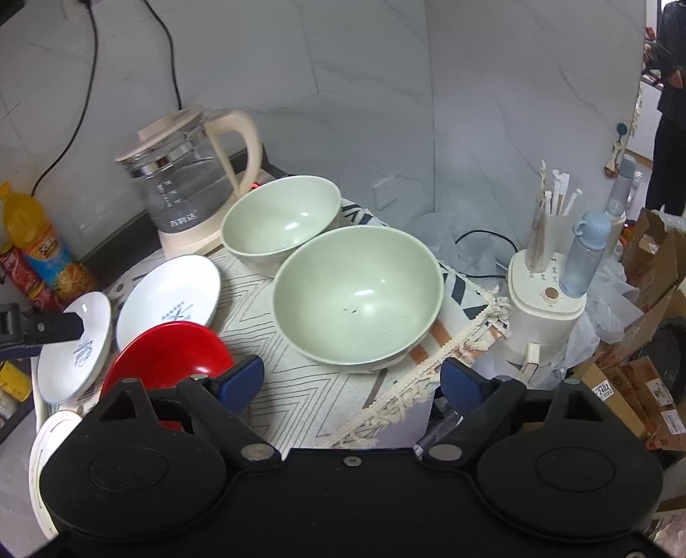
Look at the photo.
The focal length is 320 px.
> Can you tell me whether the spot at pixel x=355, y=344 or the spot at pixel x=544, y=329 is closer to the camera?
Pretty sure it's the spot at pixel x=355, y=344.
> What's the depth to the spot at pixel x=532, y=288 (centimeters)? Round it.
It's 60 centimetres away.
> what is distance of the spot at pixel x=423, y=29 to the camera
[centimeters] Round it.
Close to 63 centimetres.
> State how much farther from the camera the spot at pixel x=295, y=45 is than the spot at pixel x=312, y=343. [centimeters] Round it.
Something like 20 centimetres.
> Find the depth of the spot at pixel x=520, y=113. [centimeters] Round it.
Around 62 centimetres.
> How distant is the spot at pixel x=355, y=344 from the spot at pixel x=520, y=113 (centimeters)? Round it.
The distance is about 70 centimetres.
